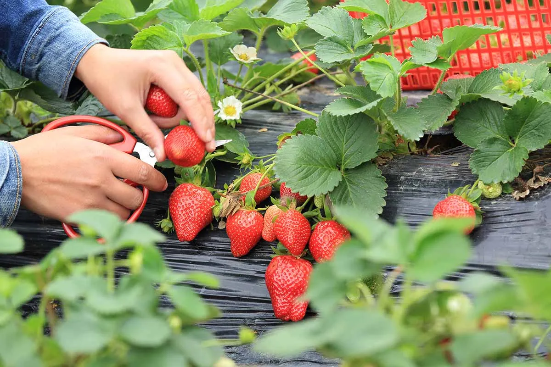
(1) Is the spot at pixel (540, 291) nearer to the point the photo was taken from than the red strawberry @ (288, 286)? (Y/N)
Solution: Y
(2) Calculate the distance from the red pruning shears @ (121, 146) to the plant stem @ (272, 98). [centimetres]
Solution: 14.1 centimetres
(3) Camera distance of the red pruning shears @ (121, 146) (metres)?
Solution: 0.641 metres
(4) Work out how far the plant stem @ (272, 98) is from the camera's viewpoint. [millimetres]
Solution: 712 millimetres
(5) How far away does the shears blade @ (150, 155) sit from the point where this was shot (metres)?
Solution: 0.642 metres
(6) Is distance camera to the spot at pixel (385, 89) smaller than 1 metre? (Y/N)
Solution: Y
